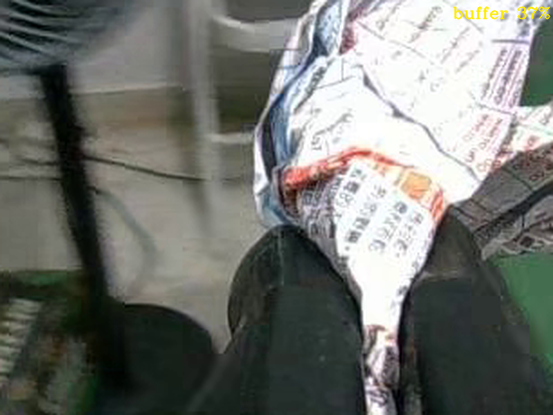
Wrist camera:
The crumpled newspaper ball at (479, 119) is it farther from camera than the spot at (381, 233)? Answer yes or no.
Yes.
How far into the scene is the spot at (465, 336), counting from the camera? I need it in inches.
The camera is 2.5 inches from the spot at (465, 336).
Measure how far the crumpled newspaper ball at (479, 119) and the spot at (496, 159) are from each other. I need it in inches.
It's about 0.2 inches.
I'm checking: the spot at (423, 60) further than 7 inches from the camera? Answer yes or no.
No.
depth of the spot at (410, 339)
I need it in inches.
I'd say 2.6 inches.
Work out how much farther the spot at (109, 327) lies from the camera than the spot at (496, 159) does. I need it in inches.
Approximately 31.4 inches.
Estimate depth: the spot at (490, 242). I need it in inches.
Its depth is about 4.4 inches.
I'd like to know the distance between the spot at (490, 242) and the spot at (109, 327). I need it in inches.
It's about 32.7 inches.
